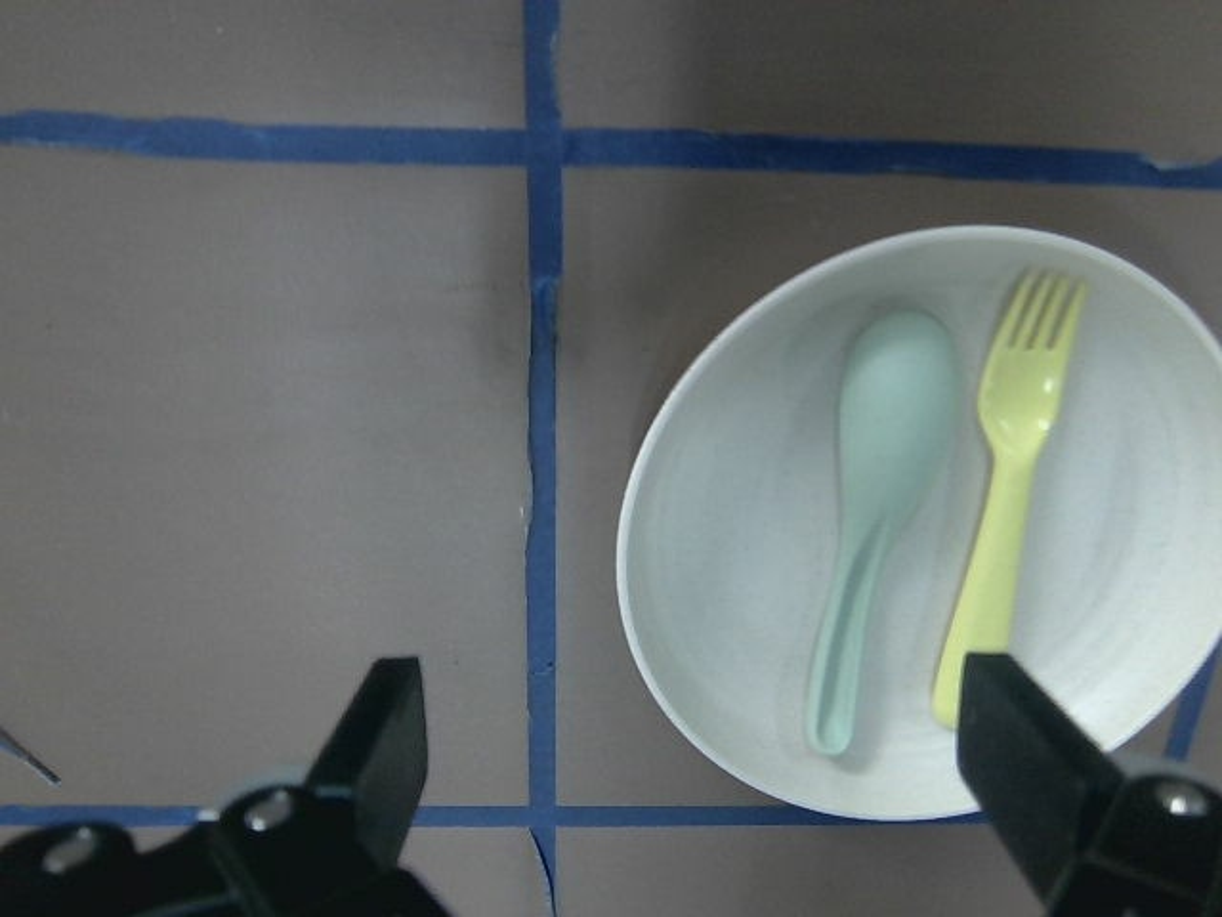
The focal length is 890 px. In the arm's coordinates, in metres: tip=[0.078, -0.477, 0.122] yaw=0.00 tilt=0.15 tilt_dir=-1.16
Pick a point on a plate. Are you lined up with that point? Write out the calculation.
Plate: at (728, 516)
Going straight down, the gripper lands at: (651, 470)
Offset right in the image ~ 0.026 m
Offset up in the image ~ -0.026 m
Image right, in the arm's axes = (cos(yaw), sin(yaw)) = (cos(0.00), sin(0.00)) = (1.000, 0.000)
Image up, in the arm's axes = (-sin(yaw), cos(yaw)) = (0.000, 1.000)
Move = offset right * image right + offset up * image up = 0.026 * (1.000, 0.000) + (-0.026) * (0.000, 1.000) = (0.026, -0.026) m
Goal = tip + move = (0.078, -0.477) + (0.026, -0.026) = (0.104, -0.503) m
Length of the move = sqrt(0.026**2 + (-0.026)**2) = 0.037 m
Lined up (within 0.02 m)? 0.037 >= 0.02, so no
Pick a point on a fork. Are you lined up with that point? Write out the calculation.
Fork: at (1033, 344)
Going straight down, the gripper lands at: (651, 470)
Offset right in the image ~ 0.114 m
Offset up in the image ~ 0.029 m
Image right, in the arm's axes = (cos(yaw), sin(yaw)) = (cos(0.00), sin(0.00)) = (1.000, 0.000)
Image up, in the arm's axes = (-sin(yaw), cos(yaw)) = (0.000, 1.000)
Move = offset right * image right + offset up * image up = 0.114 * (1.000, 0.000) + 0.029 * (0.000, 1.000) = (0.114, 0.029) m
Goal = tip + move = (0.078, -0.477) + (0.114, 0.029) = (0.192, -0.448) m
Length of the move = sqrt(0.114**2 + 0.029**2) = 0.118 m
Lined up (within 0.02 m)? 0.118 >= 0.02, so no
